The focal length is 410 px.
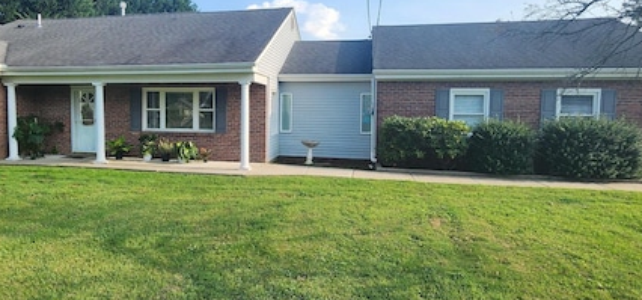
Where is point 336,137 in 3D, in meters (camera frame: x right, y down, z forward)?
(0.43, -0.39, 12.60)

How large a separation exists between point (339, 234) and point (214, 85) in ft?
24.8

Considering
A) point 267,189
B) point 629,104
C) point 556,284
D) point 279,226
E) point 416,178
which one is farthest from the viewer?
point 629,104

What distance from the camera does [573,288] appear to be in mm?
3979

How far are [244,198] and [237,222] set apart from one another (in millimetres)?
1417

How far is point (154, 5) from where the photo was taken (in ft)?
99.7

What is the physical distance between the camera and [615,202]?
742 cm

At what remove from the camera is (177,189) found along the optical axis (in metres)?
7.53

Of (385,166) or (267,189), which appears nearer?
(267,189)

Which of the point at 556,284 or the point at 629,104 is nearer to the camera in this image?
the point at 556,284

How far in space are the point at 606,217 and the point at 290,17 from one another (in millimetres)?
10622

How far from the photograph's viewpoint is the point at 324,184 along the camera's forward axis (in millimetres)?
8240

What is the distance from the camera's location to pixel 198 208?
241 inches

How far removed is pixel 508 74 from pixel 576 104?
201 cm

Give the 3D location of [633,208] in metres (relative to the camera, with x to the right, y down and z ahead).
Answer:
(4.86, 0.90, 6.99)

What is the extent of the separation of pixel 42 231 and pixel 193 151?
6.30 metres

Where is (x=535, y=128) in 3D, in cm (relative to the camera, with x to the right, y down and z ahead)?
(560, -58, 1139)

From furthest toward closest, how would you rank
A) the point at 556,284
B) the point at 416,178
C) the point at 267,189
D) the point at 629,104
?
the point at 629,104 > the point at 416,178 > the point at 267,189 > the point at 556,284

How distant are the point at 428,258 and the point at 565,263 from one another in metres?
1.39

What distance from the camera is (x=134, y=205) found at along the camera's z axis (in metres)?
6.18

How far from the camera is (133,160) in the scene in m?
11.1

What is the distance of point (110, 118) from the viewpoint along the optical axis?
11.7 metres

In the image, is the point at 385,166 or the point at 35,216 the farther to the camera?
the point at 385,166
